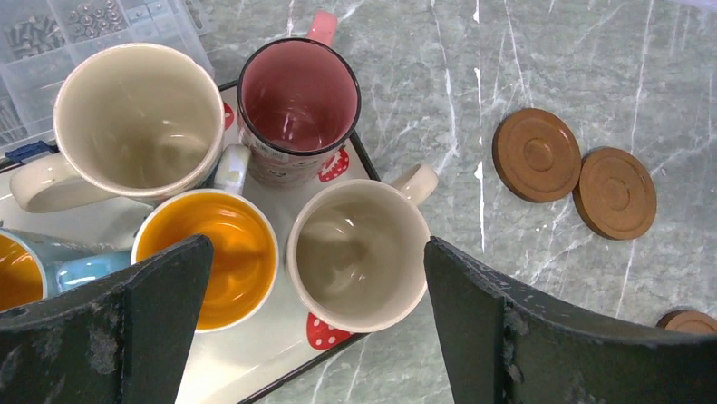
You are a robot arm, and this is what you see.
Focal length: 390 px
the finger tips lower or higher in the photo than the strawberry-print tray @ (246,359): Higher.
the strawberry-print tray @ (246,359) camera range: 13.4 inches.
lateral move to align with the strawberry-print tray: 2.7 inches to the left.
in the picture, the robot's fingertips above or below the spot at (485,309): Above.
